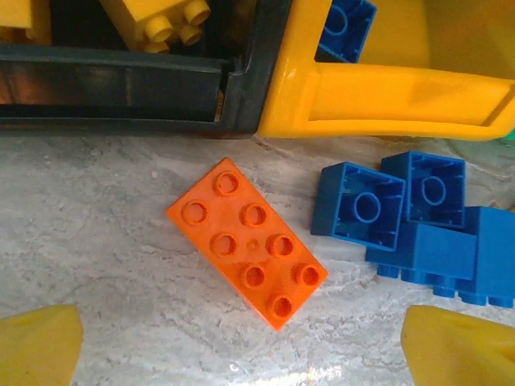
Along the direction of approach, how far does the red-orange brick @ <246, 244> lie ahead of the tips?
=> 1.7 inches
